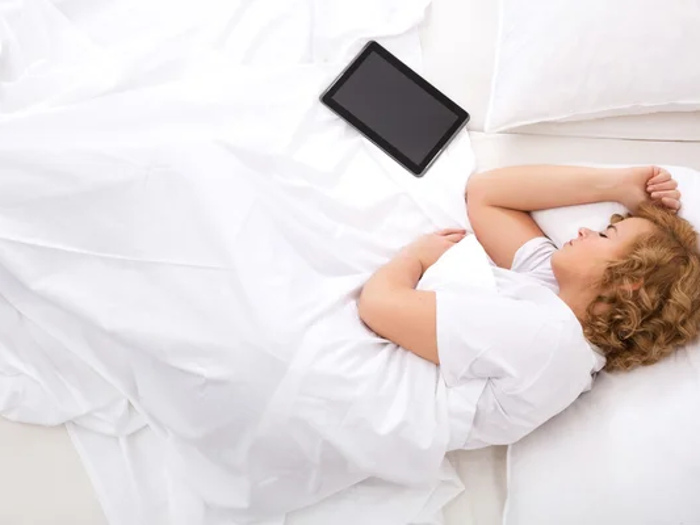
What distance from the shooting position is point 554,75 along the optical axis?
1164 millimetres

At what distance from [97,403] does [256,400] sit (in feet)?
0.82

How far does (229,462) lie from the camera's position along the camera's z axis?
3.29ft

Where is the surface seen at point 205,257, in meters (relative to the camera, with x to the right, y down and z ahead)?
(-0.20, -0.01, 0.98)

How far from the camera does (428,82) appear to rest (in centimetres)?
127

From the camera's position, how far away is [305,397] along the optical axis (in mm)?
961

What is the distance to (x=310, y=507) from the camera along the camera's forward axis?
1041 millimetres

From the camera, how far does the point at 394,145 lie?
1191 millimetres

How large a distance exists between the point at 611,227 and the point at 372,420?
459mm

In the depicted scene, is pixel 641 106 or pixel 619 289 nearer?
pixel 619 289

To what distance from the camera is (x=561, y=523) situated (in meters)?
0.96

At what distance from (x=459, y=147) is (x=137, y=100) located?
1.76ft

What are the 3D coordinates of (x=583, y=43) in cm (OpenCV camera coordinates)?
(38, -35, 115)

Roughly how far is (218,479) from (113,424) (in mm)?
175

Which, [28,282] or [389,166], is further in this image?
[389,166]

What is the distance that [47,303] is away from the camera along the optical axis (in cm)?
102

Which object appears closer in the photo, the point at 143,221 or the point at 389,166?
the point at 143,221

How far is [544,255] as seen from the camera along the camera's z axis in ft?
3.64

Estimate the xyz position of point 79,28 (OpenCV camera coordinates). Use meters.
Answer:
(-0.45, -0.39, 1.17)

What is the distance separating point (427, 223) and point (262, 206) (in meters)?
0.29

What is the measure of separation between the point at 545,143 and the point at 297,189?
0.46m
